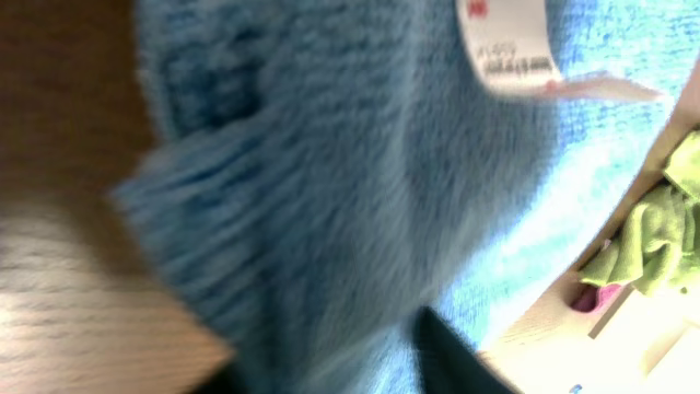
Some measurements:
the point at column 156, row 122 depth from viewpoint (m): 0.066
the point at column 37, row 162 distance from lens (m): 0.060
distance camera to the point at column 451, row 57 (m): 0.104
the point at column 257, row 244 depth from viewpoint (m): 0.080
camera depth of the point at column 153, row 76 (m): 0.062
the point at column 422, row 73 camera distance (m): 0.099
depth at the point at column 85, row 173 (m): 0.065
